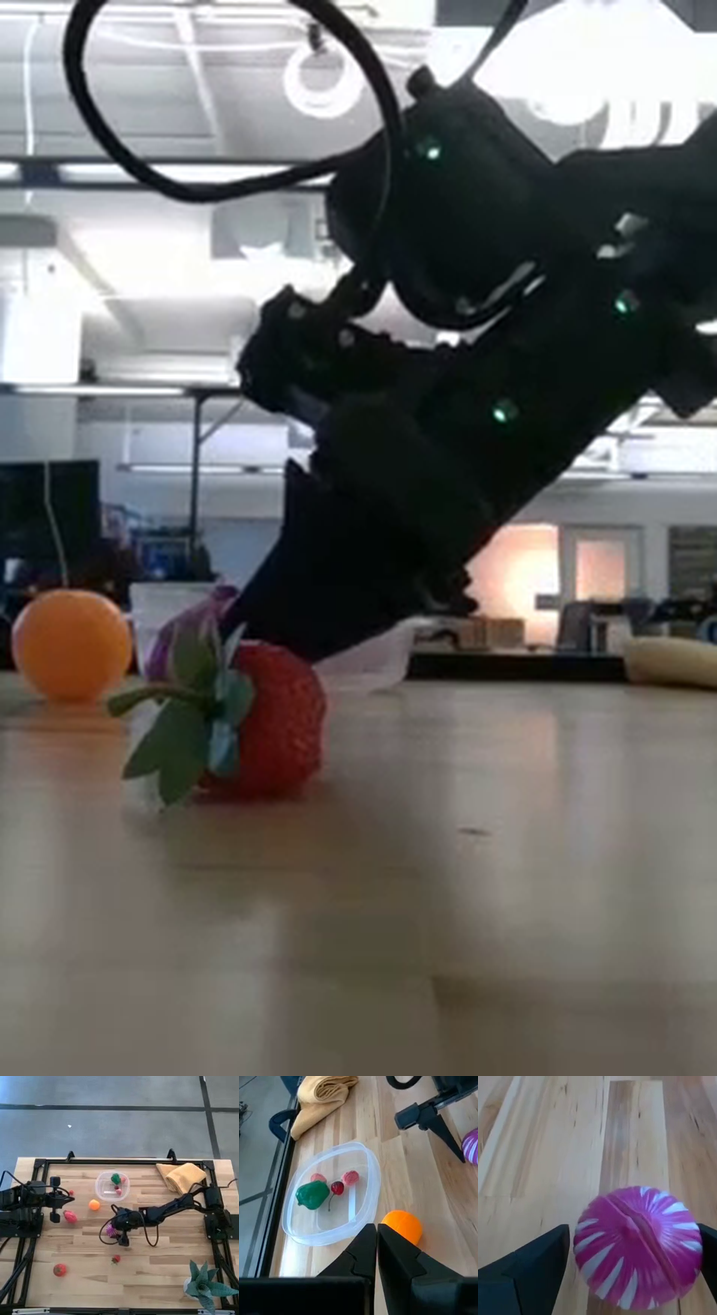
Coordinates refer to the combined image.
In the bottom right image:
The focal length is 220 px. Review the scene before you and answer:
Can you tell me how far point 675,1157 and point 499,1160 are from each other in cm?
12.1

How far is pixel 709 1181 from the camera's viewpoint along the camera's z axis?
0.426 feet

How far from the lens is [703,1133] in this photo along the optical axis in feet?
0.482

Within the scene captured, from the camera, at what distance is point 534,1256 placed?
73 millimetres

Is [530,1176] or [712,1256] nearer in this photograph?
[712,1256]

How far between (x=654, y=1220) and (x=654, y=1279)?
2.2 centimetres

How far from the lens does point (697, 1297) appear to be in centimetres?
10.2

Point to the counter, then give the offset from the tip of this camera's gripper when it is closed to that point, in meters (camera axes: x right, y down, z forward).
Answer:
(490, 1155), offset (-0.094, -0.047, 0.051)

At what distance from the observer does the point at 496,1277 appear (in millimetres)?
61

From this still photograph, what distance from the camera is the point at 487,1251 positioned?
12.6 cm

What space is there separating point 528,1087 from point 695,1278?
19.2cm

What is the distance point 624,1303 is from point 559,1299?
43 mm

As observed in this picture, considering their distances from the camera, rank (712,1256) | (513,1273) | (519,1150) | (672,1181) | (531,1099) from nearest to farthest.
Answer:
(513,1273)
(712,1256)
(672,1181)
(519,1150)
(531,1099)

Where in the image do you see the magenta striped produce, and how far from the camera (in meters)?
[637,1248], 0.079 meters

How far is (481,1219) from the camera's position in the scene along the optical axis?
0.136 meters

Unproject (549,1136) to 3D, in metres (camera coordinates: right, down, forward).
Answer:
(-0.035, -0.043, 0.161)

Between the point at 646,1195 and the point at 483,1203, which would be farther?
the point at 483,1203

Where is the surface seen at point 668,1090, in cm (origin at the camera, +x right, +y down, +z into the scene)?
(5.7, -8.5, 17.0)

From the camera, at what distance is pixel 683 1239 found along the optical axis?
8.2 centimetres
